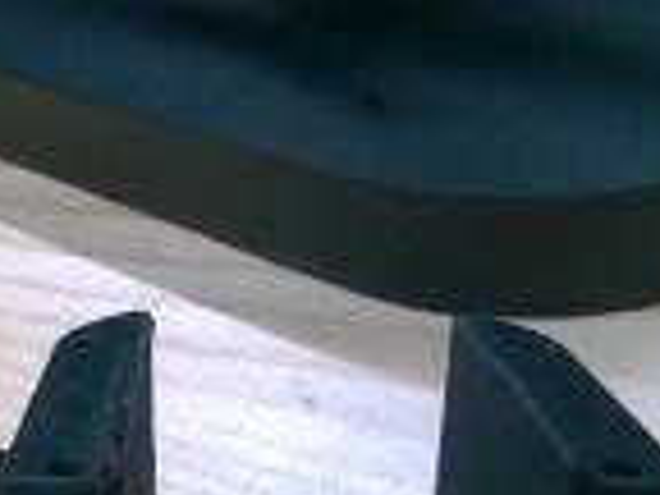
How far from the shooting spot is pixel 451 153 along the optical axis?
0.198 metres

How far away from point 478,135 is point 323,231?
46mm

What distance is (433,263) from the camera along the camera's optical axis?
16.4 centimetres

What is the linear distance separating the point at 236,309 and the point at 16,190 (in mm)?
61

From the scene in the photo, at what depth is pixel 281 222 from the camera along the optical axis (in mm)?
174

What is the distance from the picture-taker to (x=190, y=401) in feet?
0.551

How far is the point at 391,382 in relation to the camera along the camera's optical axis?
16.7 centimetres

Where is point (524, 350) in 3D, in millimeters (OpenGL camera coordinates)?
(18, -10, -96)

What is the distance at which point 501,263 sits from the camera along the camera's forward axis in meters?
0.161

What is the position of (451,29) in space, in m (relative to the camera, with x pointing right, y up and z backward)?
(0.025, 0.045, -0.222)

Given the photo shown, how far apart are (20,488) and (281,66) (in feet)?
0.529

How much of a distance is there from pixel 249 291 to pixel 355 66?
0.061 m

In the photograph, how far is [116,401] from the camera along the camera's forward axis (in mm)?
83

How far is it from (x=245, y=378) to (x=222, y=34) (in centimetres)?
9.3

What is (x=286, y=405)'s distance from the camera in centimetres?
16.6

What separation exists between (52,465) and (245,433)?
0.302 ft

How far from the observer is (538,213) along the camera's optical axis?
0.497ft

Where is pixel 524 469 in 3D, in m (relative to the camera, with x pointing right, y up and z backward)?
(0.016, -0.019, -0.085)
